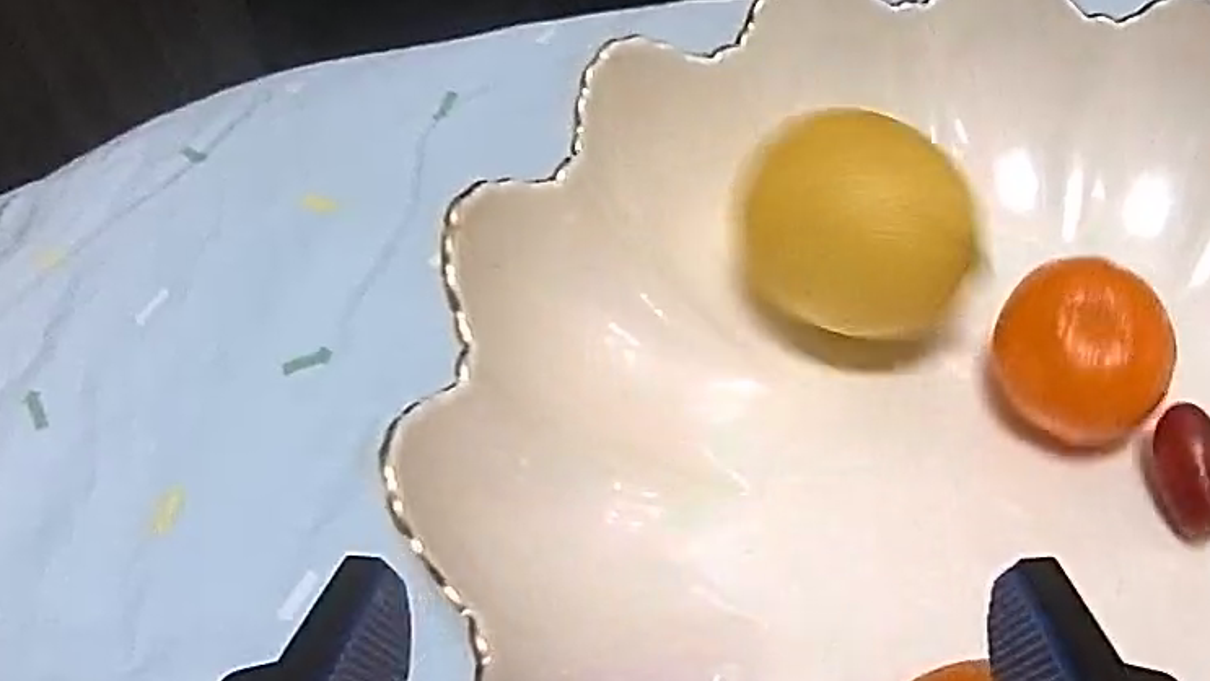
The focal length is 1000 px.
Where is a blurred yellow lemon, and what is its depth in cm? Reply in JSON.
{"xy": [855, 220], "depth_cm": 23.2}
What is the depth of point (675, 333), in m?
0.244
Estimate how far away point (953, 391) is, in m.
0.249
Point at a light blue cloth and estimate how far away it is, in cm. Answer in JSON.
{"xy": [105, 443], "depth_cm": 24.3}
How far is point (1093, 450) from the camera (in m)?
0.236
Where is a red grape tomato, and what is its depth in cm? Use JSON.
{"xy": [1189, 471], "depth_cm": 21.0}
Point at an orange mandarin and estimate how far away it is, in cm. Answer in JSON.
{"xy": [1085, 352], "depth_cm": 22.0}
